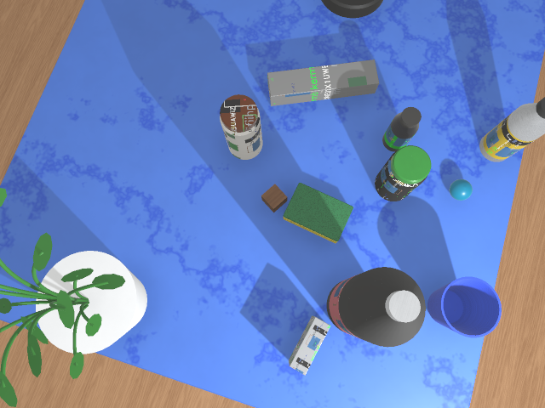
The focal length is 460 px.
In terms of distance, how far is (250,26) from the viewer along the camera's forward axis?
856 millimetres

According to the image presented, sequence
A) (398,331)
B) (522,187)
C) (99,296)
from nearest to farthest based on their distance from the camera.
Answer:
(398,331) → (99,296) → (522,187)

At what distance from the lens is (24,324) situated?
1.512 ft

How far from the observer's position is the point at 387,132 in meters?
0.769

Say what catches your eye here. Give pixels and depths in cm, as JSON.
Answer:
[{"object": "jar", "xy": [242, 126], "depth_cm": 66.3}, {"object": "cup", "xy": [466, 307], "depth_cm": 72.6}, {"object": "bottle", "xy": [378, 307], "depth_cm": 46.9}]

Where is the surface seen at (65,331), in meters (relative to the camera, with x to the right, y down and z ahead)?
(-0.280, 0.172, 0.620)

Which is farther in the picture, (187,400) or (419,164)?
(187,400)

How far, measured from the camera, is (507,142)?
28.20 inches

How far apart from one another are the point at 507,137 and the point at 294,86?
0.349 meters

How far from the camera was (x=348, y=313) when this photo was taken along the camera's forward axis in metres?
0.513

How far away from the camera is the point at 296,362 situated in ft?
2.151

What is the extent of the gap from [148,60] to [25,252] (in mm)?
399

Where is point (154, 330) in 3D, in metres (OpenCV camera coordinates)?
(-0.190, 0.203, 0.740)

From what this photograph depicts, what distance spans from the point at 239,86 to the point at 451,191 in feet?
1.346

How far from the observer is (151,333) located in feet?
2.423

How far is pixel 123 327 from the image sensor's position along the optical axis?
62.0cm

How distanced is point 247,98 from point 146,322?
391 millimetres

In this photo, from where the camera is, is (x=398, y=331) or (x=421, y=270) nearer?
(x=398, y=331)
